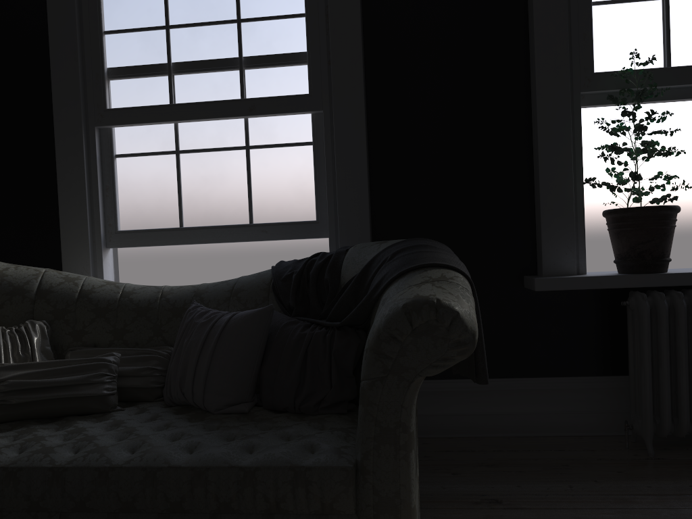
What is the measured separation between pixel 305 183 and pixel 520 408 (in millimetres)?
1794

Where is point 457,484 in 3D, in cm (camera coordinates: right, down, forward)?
(51, 98, 275)

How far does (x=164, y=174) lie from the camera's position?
3.59 m

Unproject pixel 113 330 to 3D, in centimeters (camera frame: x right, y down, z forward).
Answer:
(-114, 29, 294)

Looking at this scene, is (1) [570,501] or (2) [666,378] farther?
(2) [666,378]

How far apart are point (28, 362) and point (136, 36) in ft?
6.61

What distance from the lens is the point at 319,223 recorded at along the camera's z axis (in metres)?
3.47

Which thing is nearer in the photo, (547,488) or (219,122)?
(547,488)

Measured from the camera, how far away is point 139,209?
3.62 m

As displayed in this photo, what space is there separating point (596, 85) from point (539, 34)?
41cm

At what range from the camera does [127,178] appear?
362 centimetres

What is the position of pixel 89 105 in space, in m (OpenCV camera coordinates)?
(-1.52, -0.98, 3.54)

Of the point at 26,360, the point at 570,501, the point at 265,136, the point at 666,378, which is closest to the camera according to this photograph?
the point at 570,501

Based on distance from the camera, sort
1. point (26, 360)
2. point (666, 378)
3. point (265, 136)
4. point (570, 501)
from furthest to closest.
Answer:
point (265, 136)
point (666, 378)
point (26, 360)
point (570, 501)

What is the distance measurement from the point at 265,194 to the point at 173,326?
3.33 feet

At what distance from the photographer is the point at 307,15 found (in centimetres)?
339

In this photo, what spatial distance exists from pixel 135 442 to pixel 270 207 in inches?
68.4

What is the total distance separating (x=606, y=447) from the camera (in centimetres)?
316

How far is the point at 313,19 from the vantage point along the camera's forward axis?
3.38 meters

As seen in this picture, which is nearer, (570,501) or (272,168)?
(570,501)

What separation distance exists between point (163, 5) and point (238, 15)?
1.50 ft

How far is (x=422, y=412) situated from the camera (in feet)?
11.4

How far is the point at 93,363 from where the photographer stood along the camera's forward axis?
2.60 metres
